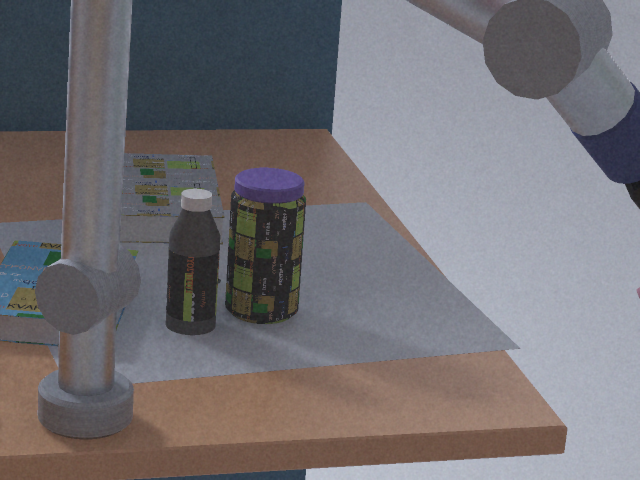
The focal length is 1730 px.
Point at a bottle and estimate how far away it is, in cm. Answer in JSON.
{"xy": [193, 266], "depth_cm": 169.1}
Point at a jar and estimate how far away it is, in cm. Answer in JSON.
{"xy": [265, 245], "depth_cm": 171.8}
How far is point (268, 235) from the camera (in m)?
1.714
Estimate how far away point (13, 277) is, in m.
1.749
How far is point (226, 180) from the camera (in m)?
2.159
